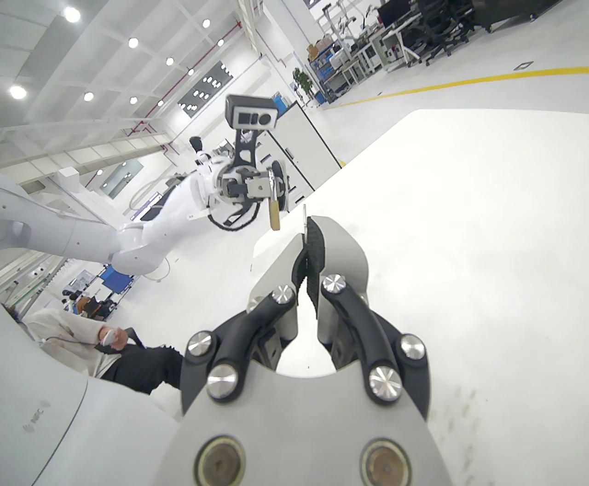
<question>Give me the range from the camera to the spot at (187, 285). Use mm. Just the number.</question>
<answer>3418</answer>
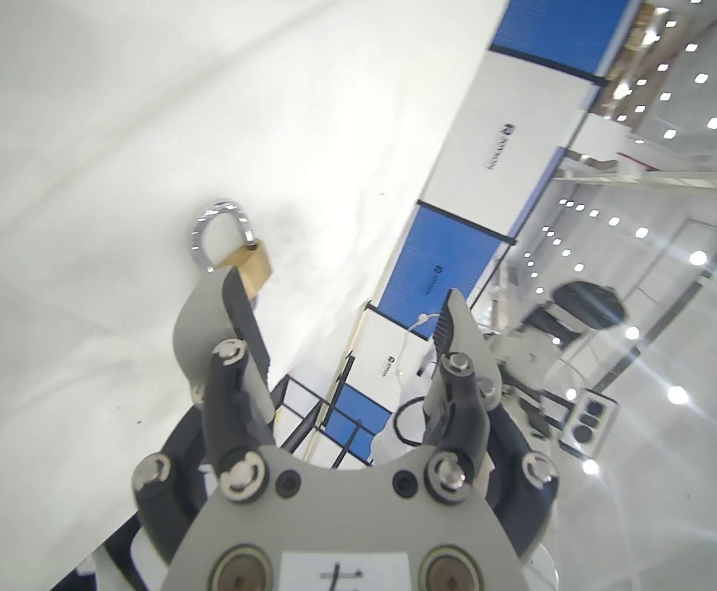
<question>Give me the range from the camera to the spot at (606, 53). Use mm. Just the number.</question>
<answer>1967</answer>
